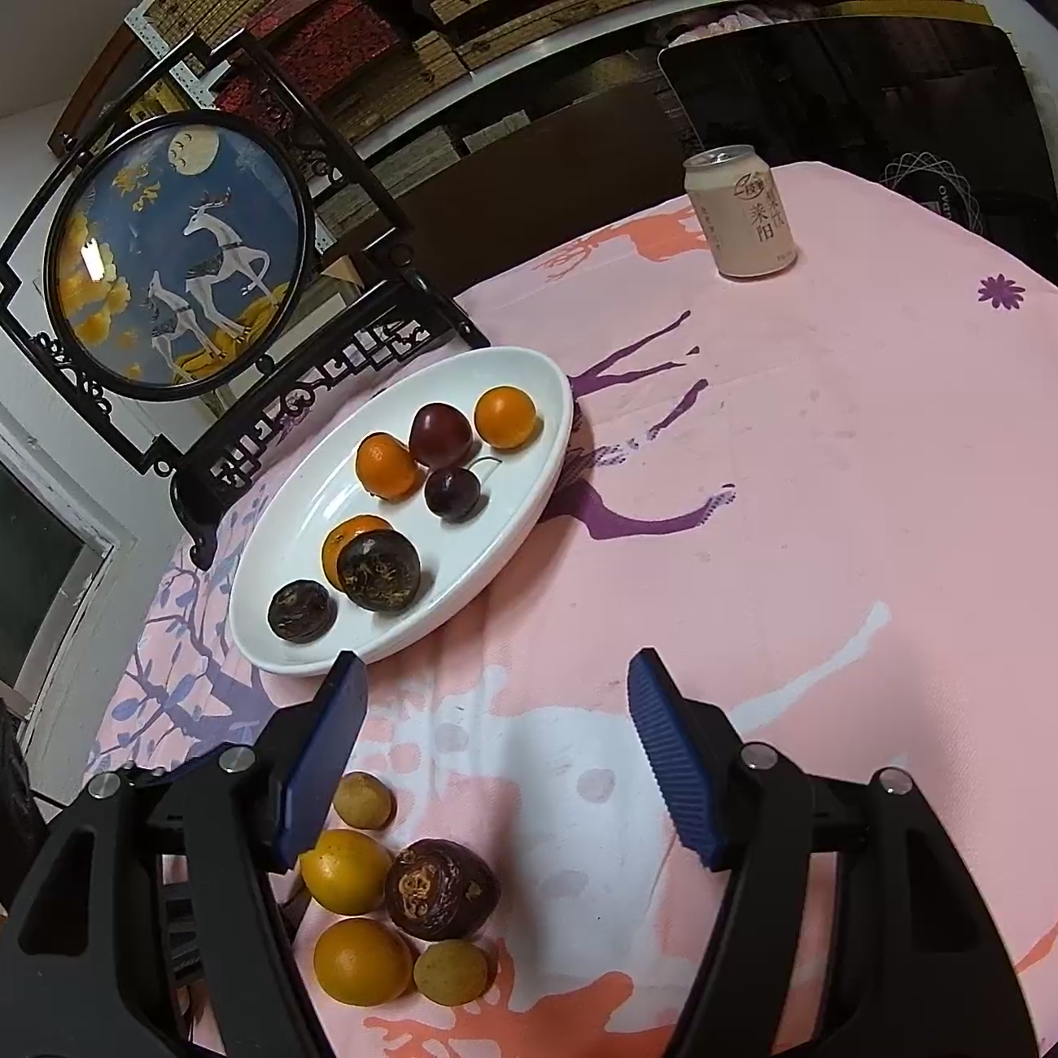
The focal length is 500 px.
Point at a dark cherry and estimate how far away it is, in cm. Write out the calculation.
Pixel: (442, 431)
Endpoints: (409, 435), (472, 435)
Apparent span = 472 - 409 = 63 px
True span: about 3.7 cm
Depth = focal length * true span / apparent span = 500 * 3.7 / 63 = 29.4 cm
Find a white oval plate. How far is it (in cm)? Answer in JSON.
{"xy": [325, 494], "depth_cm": 37.5}
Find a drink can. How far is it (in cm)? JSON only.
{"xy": [732, 189], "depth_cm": 23.7}
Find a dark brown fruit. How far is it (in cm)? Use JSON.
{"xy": [442, 890], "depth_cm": 13.3}
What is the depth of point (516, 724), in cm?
18.2
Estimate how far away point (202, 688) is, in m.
0.327
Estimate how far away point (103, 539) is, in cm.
109.4
